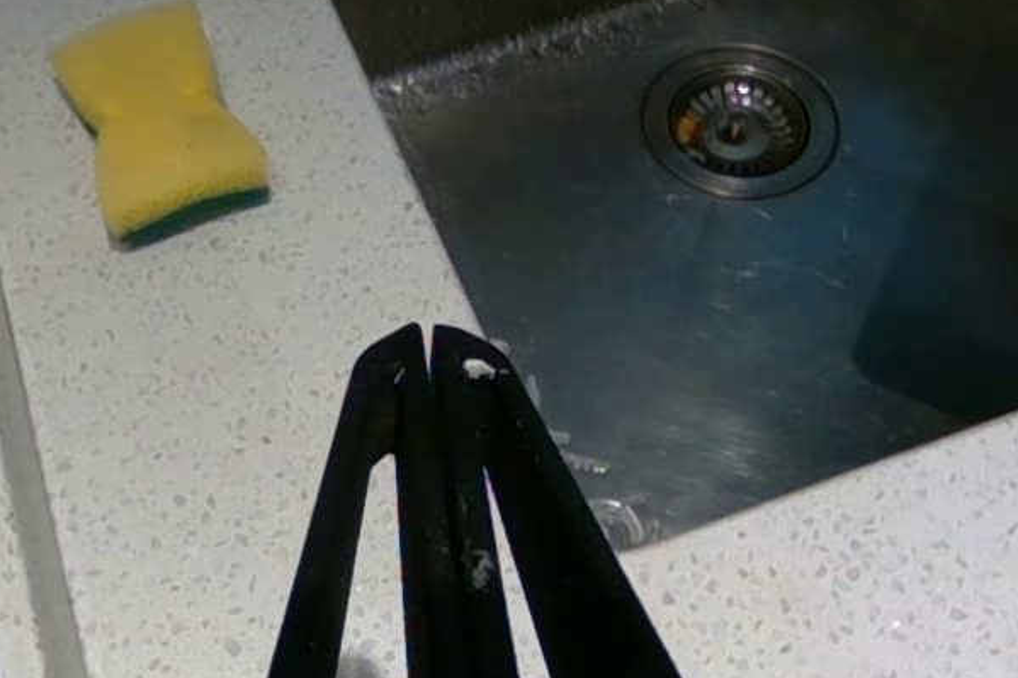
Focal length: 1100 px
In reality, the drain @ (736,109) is 0.107 metres wide.
